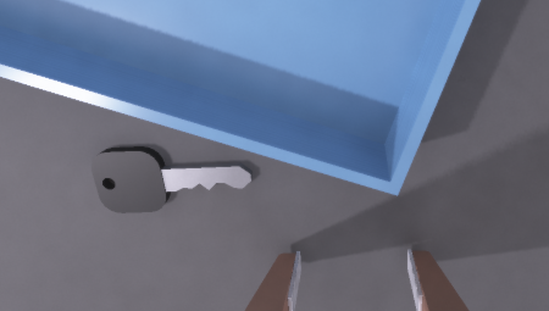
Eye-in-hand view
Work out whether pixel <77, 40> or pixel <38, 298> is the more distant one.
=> It would be pixel <38, 298>.
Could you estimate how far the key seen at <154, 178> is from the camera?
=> About 13.5 centimeters.
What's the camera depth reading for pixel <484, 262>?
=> The camera is 13.2 centimeters from pixel <484, 262>.
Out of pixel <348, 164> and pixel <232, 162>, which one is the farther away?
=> Pixel <232, 162> is further away.
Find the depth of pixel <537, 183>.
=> 11.7 centimeters, roughly.
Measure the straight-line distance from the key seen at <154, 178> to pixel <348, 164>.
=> ~6.3 centimeters
